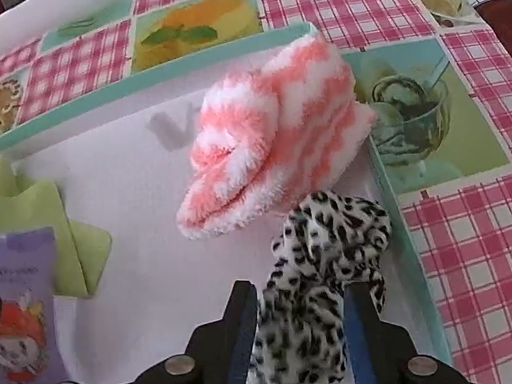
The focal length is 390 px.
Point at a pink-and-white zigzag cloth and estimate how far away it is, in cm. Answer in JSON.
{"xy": [280, 129], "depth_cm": 13.7}
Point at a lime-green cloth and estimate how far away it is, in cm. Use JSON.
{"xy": [17, 203], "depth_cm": 21.8}
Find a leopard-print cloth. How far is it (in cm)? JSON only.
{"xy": [332, 240], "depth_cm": 15.1}
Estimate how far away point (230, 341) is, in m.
0.084
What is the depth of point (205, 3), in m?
0.310
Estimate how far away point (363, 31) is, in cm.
26.8
